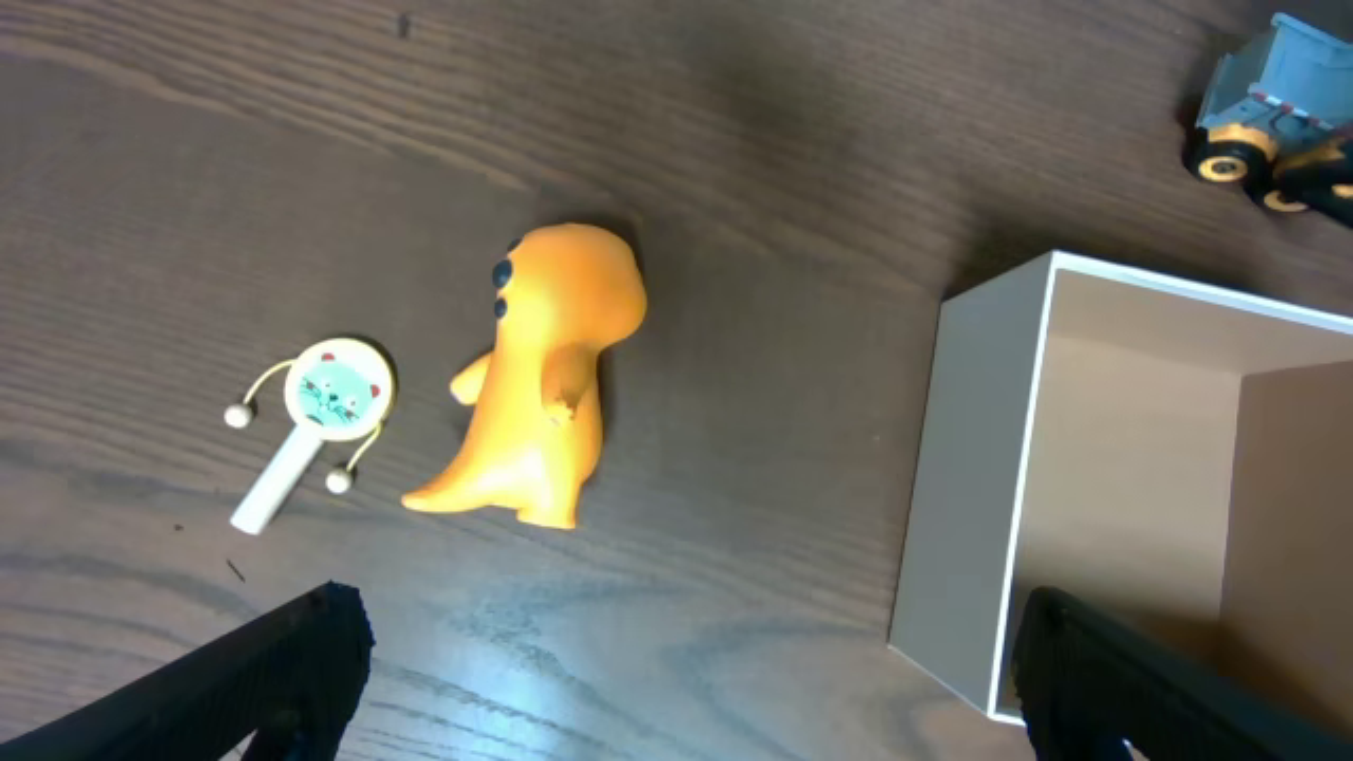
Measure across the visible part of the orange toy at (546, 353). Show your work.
Physical size ≈ 13.0 cm
Edges: (491, 504), (593, 226)
Apparent size = √((593 − 491)² + (504 − 226)²) = 296 px
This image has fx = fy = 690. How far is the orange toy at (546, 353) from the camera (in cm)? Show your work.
Depth = focal length × physical size ÷ apparent size = 690 × 13.0 ÷ 296 = 30.3 cm
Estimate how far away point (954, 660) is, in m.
0.283
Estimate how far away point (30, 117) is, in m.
0.343
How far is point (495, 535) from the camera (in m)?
0.342
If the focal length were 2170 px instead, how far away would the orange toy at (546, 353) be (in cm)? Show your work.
Depth = focal length × physical size ÷ apparent size = 2170 × 13.0 ÷ 296 = 95.3 cm
